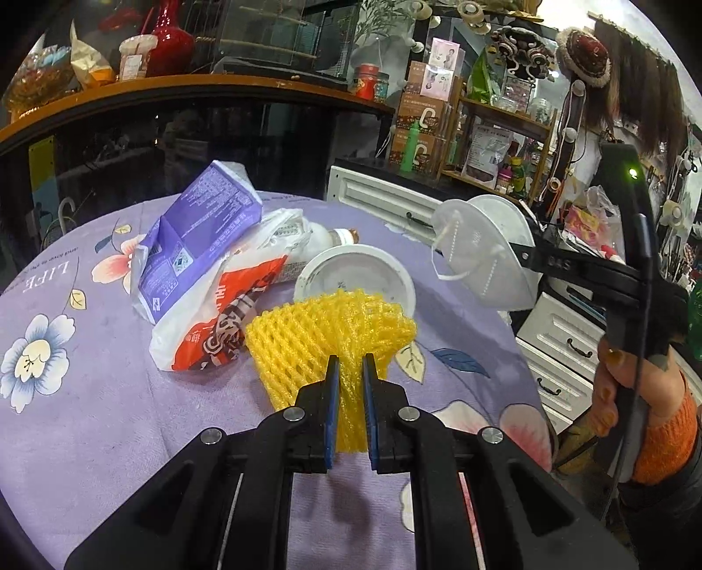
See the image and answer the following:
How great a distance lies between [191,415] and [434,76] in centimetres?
116.5

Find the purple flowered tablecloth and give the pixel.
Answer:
(88, 395)

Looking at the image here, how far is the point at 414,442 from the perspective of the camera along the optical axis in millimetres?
66

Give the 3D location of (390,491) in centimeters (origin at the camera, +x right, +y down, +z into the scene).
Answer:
(2.3, 12.0, 13.0)

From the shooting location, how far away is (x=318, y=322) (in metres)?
0.132

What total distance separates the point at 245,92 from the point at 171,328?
0.705m

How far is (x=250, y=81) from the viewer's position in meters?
0.483

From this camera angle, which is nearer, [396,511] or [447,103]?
[396,511]

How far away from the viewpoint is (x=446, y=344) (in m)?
0.246

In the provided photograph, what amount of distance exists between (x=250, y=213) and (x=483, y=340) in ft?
0.862

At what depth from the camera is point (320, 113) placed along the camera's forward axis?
117.3 centimetres

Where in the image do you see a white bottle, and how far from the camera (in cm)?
[325,239], 26.8 cm

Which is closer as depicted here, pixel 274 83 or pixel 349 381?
pixel 349 381

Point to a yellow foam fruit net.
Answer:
[329,325]

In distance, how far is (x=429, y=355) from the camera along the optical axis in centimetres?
23.1

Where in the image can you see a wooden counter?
(176, 88)

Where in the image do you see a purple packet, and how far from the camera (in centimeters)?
(198, 237), 21.1 centimeters

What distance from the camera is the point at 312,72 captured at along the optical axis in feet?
2.255

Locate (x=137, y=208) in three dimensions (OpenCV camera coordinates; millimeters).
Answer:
(-432, -172, 393)

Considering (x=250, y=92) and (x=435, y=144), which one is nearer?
(x=250, y=92)

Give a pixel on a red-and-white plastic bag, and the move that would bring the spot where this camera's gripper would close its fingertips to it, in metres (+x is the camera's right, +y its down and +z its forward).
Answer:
[220,316], offset (-0.083, -0.021, 0.024)

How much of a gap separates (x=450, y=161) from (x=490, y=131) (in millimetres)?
203

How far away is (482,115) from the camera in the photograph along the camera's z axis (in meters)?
0.724
